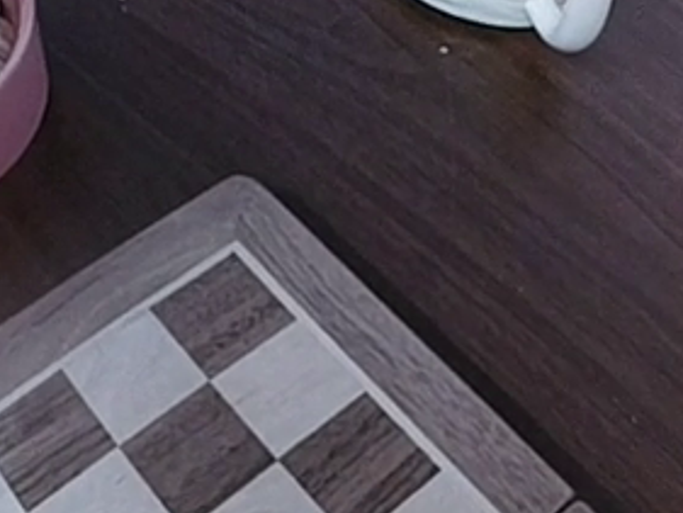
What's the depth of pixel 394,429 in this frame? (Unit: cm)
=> 21.4 centimetres
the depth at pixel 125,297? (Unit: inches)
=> 9.2 inches
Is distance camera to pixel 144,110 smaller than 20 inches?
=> Yes
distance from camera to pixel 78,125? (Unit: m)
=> 0.306 metres
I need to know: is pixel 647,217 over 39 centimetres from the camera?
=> No
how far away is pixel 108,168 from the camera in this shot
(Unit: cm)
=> 29.4 centimetres
